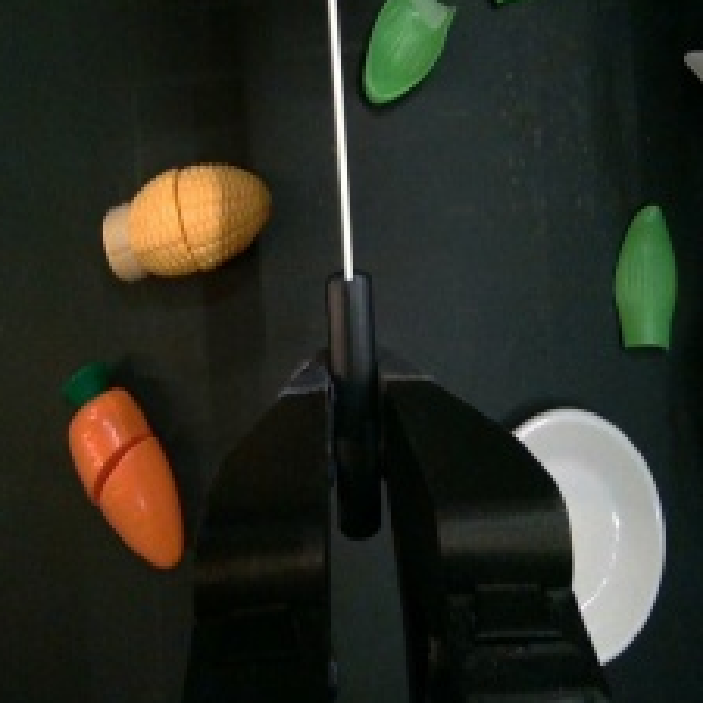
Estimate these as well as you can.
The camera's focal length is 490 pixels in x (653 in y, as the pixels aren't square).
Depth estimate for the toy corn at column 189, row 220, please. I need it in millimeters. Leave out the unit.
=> 217
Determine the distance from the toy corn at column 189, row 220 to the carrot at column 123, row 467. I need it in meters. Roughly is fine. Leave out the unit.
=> 0.09
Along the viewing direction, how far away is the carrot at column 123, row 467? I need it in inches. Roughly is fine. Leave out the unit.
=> 9
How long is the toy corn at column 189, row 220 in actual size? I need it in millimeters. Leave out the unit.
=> 77
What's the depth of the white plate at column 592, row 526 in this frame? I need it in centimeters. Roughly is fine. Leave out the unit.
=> 25
